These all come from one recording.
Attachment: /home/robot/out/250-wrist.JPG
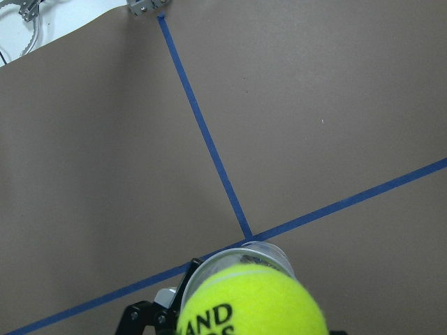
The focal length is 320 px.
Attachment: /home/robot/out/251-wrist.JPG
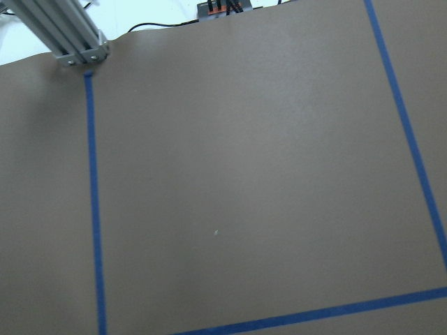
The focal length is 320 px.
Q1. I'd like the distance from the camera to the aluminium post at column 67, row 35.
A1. Approximately 40.3 centimetres

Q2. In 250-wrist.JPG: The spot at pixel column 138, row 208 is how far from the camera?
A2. Approximately 43.4 centimetres

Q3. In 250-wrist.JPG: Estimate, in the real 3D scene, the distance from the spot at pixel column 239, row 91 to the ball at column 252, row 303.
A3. Approximately 35.4 centimetres

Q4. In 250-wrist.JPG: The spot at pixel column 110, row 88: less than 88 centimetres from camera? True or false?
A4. True

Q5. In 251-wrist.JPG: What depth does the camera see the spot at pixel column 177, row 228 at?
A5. Approximately 39.0 centimetres

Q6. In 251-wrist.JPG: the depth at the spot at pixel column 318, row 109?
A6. Approximately 41.2 centimetres

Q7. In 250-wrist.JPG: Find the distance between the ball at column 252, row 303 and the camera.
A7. Approximately 12.4 centimetres

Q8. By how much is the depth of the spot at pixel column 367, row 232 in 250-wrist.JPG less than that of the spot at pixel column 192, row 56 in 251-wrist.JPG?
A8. 6.5 centimetres

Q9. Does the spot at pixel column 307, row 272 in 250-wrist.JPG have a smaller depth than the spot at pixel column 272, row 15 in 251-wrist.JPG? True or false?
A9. True

